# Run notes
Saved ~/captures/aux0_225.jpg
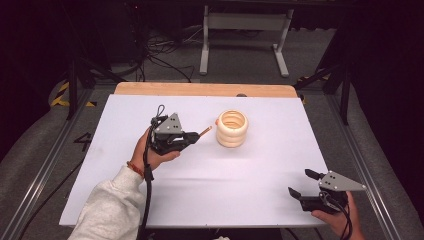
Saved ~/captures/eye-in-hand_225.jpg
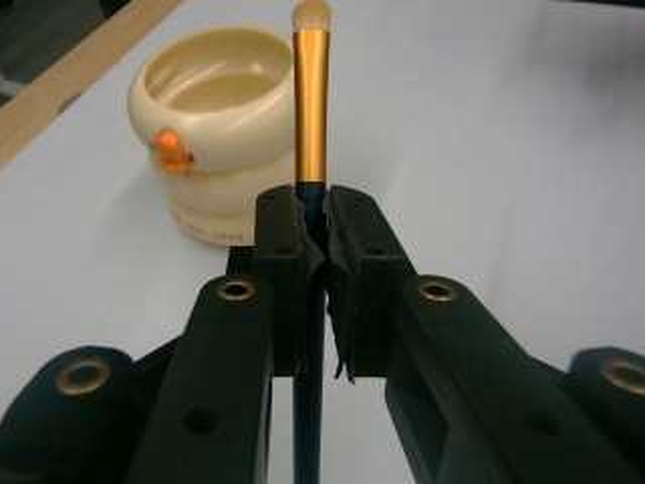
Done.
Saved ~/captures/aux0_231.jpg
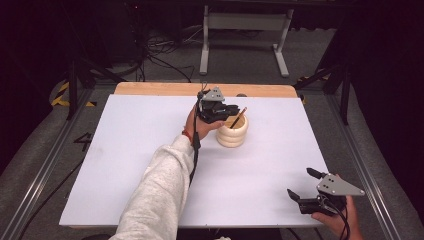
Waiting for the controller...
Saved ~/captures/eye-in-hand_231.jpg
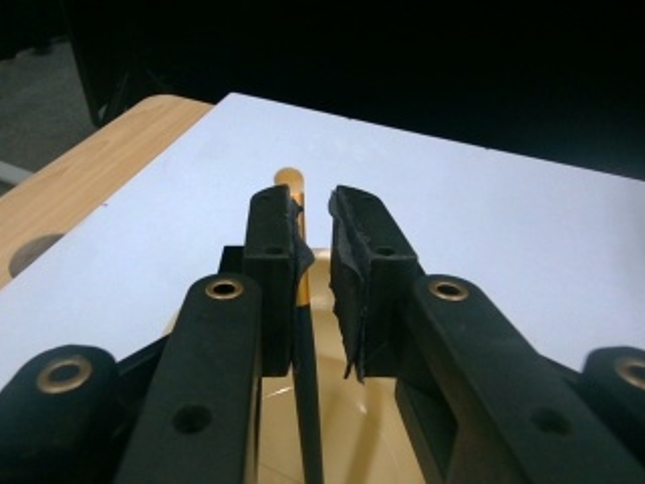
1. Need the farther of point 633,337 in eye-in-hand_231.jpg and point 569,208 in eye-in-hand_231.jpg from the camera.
Probably point 569,208 in eye-in-hand_231.jpg.
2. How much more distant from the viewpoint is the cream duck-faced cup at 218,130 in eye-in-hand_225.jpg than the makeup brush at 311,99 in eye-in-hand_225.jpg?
Roughly 9.3cm.
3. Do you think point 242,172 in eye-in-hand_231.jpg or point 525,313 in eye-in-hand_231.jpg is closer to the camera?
Closer: point 525,313 in eye-in-hand_231.jpg
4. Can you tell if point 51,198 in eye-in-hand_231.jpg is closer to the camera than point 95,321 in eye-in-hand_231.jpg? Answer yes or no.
No.
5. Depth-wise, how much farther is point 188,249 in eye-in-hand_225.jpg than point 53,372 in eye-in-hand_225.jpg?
About 21.9cm.
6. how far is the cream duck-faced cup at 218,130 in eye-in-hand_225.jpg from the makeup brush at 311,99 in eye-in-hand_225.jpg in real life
It comes to 10.5cm.
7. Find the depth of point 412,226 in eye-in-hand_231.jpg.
I'd say 31.7cm.
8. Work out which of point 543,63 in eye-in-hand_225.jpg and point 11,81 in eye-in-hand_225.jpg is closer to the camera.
Pretty sure it's point 543,63 in eye-in-hand_225.jpg.
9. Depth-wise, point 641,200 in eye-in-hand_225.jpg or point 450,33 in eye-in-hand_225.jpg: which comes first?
Point 641,200 in eye-in-hand_225.jpg, by the look of it.
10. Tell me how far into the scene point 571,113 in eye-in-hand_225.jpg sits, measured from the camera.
About 34.4cm from the camera.
